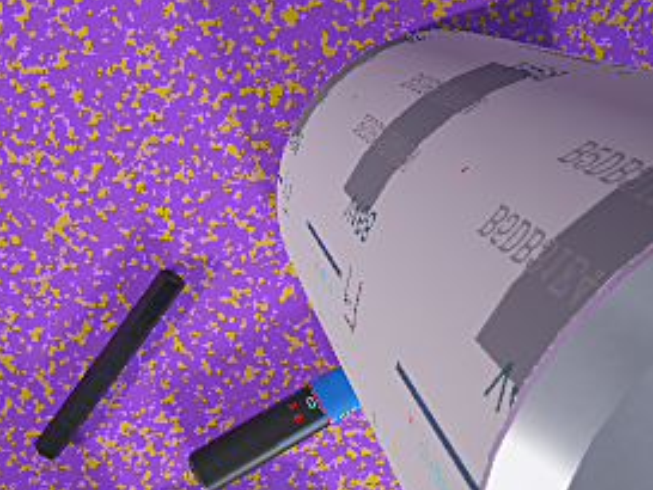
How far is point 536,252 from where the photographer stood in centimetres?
7.7

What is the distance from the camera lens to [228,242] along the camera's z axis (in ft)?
0.601

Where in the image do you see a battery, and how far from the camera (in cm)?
(273, 431), 18.8 cm

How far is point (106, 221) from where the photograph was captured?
0.176 metres

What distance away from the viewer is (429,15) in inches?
6.97

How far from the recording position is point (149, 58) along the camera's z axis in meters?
0.168

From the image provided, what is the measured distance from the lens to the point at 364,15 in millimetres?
174

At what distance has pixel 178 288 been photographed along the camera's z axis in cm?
17.8
